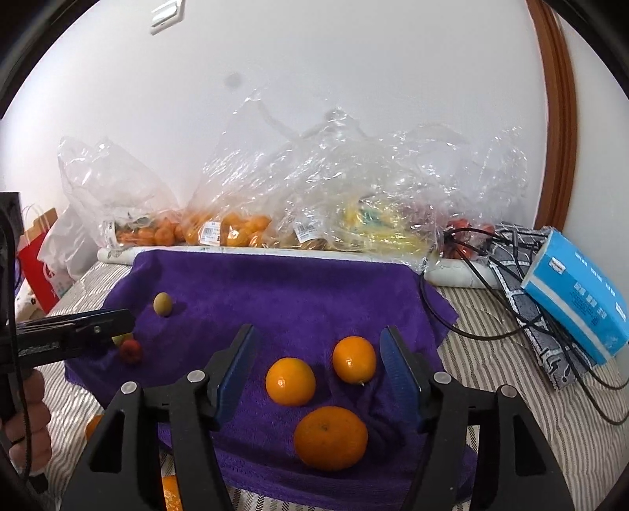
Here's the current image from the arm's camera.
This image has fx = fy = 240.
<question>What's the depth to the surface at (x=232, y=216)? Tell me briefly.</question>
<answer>That's 35.2 cm.</answer>
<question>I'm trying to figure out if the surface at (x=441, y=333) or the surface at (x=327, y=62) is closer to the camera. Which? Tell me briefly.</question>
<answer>Pretty sure it's the surface at (x=441, y=333).</answer>
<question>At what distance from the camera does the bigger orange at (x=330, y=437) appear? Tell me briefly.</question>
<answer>Around 10.4 cm.</answer>
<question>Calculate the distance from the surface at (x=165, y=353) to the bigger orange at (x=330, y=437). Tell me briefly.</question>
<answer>Looks like 17.0 cm.</answer>
